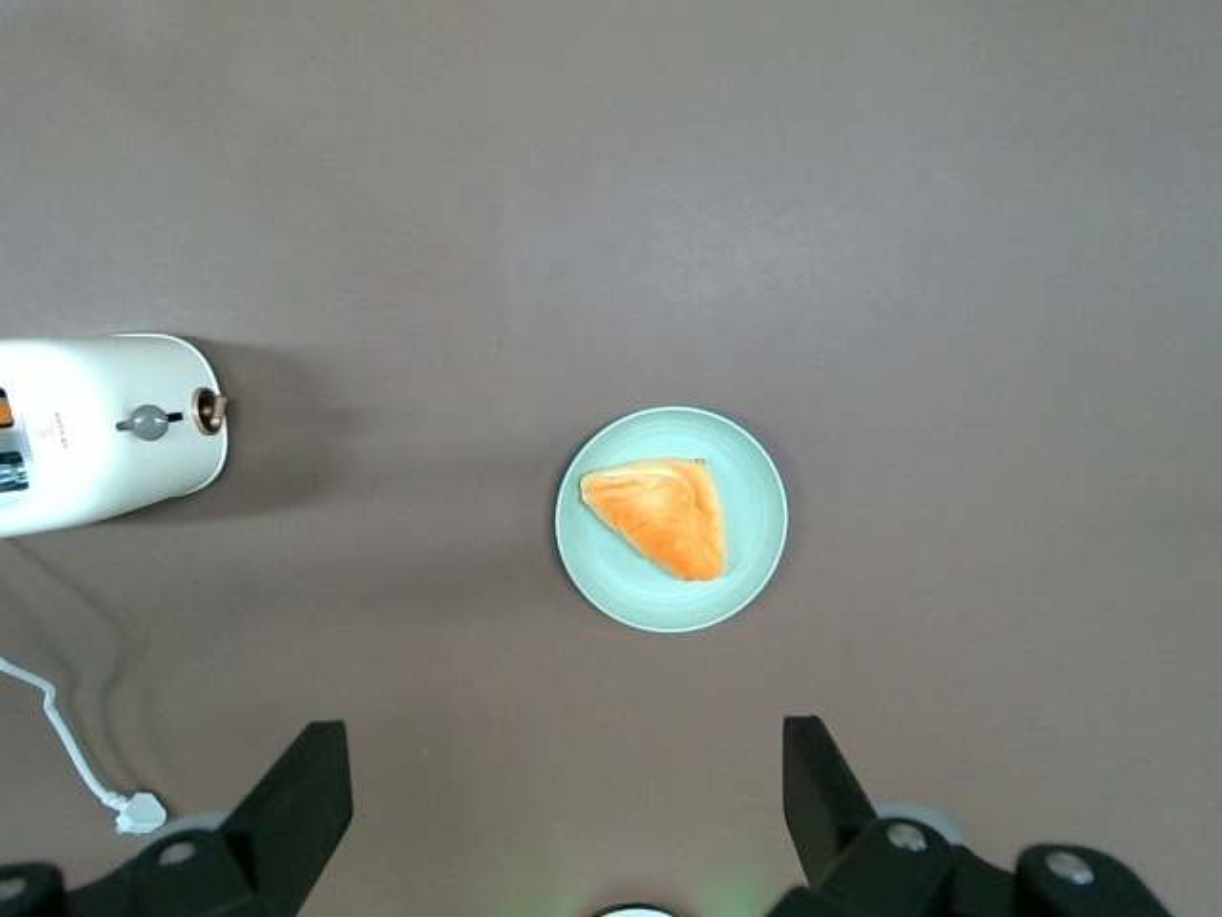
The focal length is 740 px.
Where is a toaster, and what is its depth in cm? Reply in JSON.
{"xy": [105, 444], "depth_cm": 48.1}
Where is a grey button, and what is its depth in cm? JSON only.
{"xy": [146, 425], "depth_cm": 49.1}
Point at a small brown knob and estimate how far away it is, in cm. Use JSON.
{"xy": [210, 407], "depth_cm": 59.3}
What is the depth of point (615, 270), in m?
0.621
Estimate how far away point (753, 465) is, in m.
0.638
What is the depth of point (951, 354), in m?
0.639
